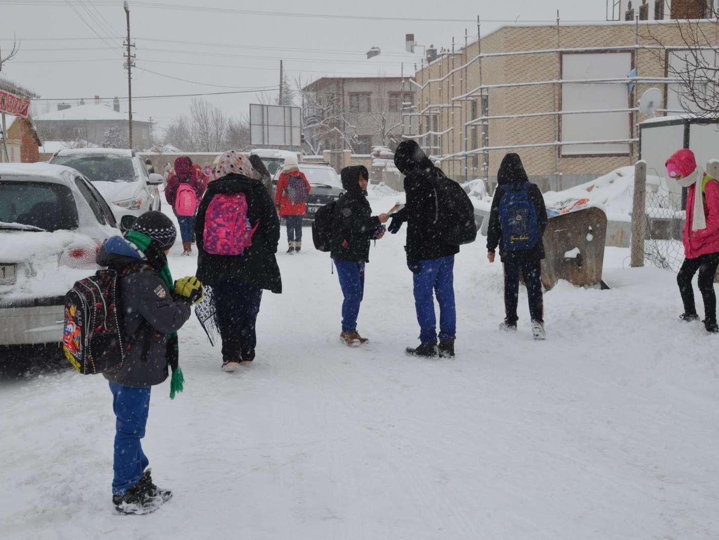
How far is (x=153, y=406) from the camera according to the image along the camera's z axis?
487 centimetres

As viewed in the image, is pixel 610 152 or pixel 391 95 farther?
pixel 391 95

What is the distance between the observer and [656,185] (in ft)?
51.8

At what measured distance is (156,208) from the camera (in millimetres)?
14680

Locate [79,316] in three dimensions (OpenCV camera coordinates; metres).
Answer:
(-1.30, 0.21, 3.20)

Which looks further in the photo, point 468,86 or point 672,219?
point 468,86

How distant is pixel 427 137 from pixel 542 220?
3184 cm

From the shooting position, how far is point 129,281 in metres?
3.28

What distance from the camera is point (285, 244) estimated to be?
15480 millimetres

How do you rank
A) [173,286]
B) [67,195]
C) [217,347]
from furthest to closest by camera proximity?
[217,347], [67,195], [173,286]

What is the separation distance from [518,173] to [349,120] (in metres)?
59.8

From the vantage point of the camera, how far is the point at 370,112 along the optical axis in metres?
65.2

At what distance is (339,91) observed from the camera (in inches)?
2576

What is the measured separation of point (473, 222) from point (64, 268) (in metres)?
3.45

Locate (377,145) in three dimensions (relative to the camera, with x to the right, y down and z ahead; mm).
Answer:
(1704, -11593, 64309)

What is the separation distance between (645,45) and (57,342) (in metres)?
22.0

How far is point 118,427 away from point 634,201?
758cm

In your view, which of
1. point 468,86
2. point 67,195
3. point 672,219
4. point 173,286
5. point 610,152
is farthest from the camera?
point 468,86

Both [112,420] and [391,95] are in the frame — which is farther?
[391,95]

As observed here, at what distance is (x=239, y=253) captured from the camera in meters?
5.75

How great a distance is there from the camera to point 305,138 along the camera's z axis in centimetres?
6276

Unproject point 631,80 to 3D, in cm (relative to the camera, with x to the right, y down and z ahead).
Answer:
(808, -562, 2052)

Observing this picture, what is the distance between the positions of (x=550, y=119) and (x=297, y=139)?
30.6 meters
